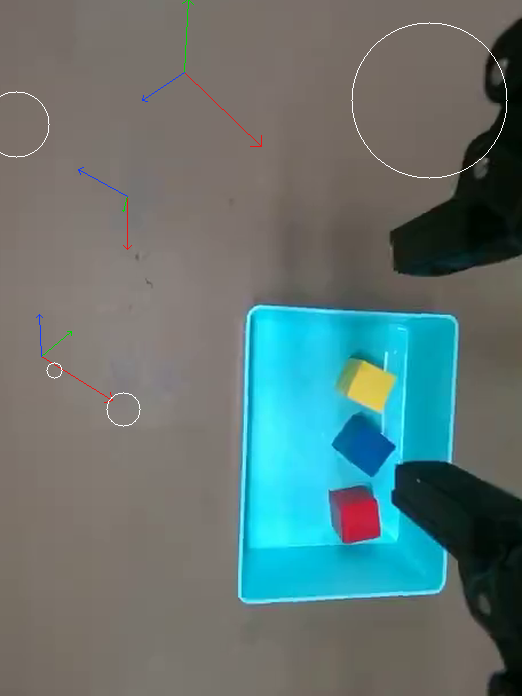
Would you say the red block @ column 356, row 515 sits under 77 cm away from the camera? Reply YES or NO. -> YES
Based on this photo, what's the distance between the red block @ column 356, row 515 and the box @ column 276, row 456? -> 12.1 cm
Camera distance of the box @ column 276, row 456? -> 57.5 cm
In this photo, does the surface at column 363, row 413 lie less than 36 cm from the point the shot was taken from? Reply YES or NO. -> NO
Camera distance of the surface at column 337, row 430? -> 58.5 cm
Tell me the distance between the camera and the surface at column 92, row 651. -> 55.5 cm
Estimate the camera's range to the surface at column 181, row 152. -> 54.1 cm
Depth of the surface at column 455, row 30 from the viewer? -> 58.4 cm
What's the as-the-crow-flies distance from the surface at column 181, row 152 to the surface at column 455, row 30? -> 41.0 cm
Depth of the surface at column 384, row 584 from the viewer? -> 51.8 cm
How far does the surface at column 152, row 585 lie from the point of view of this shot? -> 56.2 cm
